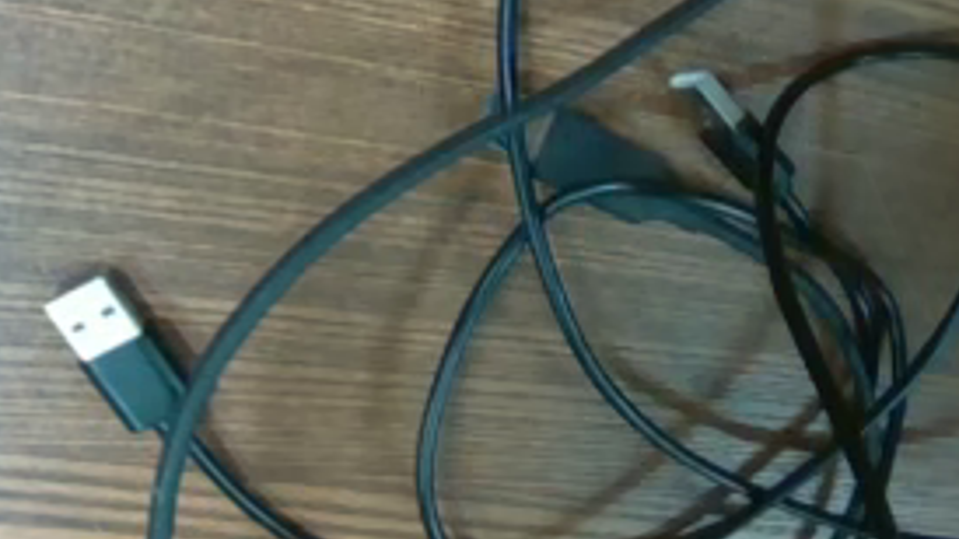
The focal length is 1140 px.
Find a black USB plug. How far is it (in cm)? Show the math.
Pixel: (99, 323)
Edges: (74, 289), (167, 421)
Size in pixels = sqrt((167 - 74)**2 + (421 - 289)**2) = 161 px
Actual size ~ 3.0 cm
Distance from the camera = focal length * actual size / size in pixels = 1140 * 3.0 / 161 = 21.2 cm
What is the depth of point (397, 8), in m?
0.20
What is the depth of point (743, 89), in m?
0.23
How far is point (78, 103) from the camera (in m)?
0.19
